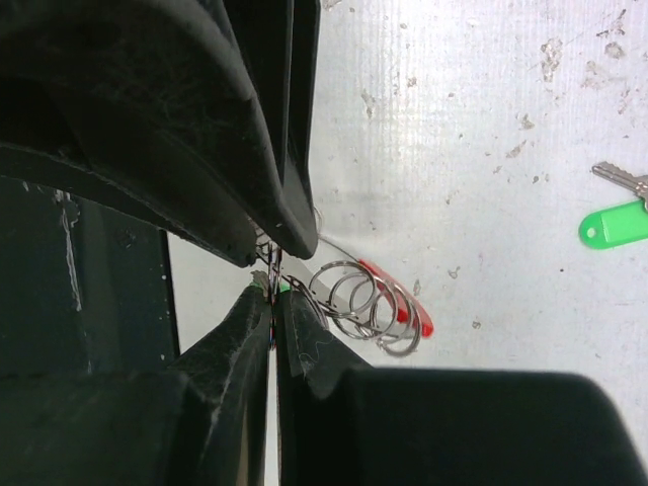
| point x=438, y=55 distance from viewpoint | 10 in |
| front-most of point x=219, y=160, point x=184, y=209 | point x=219, y=160 |
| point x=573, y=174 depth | 10 in |
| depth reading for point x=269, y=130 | 4 in |
